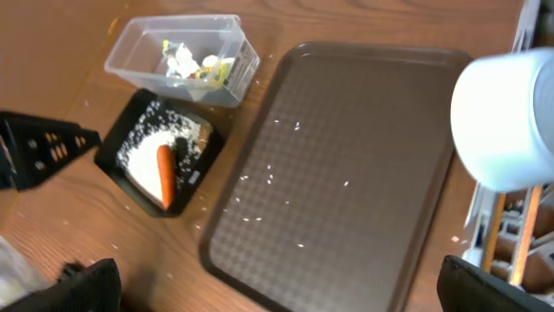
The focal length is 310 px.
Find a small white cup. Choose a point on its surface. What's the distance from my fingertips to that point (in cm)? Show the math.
Where the fingertips would meet: at (280, 284), depth ≈ 9.5 cm
Small white cup: at (520, 99), depth ≈ 21.2 cm
Forward = object depth − fingertip depth = 21.2 − 9.5 = 11.7 cm
Right of the fingertips ≈ 16.6 cm
Down from the fingertips ≈ -8.4 cm
Straight-line distance = √(forward² + right² + down²) = √(11.7² + 16.6² + (-8.4)²) = 22.0 cm
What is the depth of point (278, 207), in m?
0.451
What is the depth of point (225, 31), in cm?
53.8
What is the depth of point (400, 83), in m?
0.435
